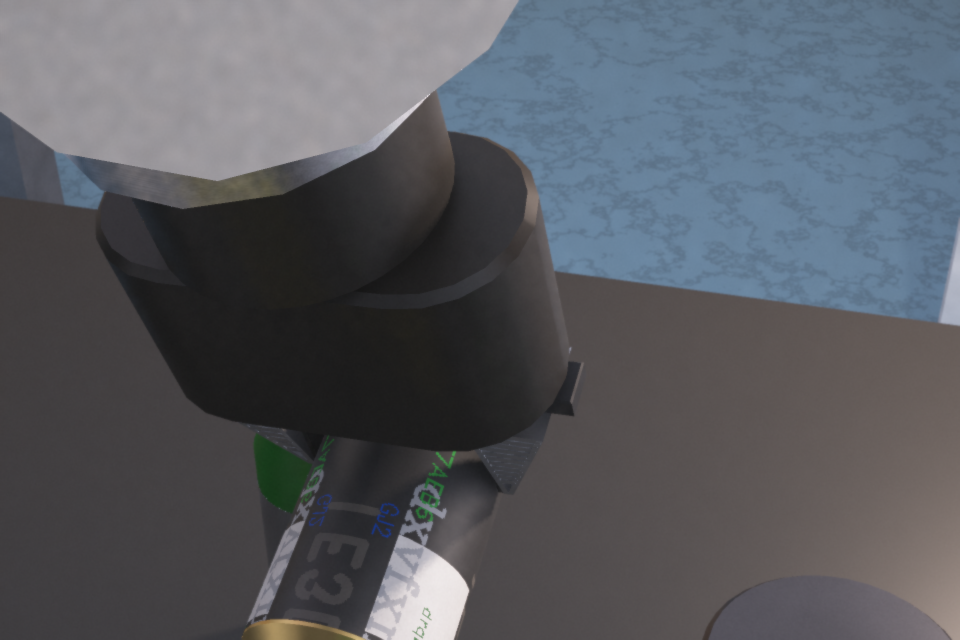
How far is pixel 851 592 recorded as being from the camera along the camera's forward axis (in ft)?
1.383

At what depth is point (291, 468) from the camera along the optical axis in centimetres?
48.8

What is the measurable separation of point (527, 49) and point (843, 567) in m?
2.593

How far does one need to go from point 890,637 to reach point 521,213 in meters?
0.195

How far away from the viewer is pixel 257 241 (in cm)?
27.0

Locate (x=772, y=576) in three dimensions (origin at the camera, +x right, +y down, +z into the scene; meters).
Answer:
(0.126, 0.110, 0.598)

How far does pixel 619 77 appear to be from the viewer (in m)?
2.965

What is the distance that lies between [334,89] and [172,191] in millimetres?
54

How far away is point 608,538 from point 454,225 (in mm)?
349

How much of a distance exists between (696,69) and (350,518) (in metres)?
2.752

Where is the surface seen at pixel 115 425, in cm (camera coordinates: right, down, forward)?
(-18.1, 5.2, 69.1)

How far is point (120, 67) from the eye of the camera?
190 millimetres

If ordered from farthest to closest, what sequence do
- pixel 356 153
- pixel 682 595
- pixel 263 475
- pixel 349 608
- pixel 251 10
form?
pixel 682 595 → pixel 263 475 → pixel 349 608 → pixel 356 153 → pixel 251 10

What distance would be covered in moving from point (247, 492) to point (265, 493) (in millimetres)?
148

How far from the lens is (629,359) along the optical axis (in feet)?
2.407

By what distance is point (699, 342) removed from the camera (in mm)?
746

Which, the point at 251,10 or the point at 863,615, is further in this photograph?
the point at 863,615

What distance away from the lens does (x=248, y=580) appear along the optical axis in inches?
23.61

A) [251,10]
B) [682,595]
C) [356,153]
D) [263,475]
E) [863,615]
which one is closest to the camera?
[251,10]

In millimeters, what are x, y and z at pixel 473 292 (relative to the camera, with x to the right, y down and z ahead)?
(-1, -6, 287)

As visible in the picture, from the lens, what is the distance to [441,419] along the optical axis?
1.042 ft

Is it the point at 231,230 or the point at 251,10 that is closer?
the point at 251,10
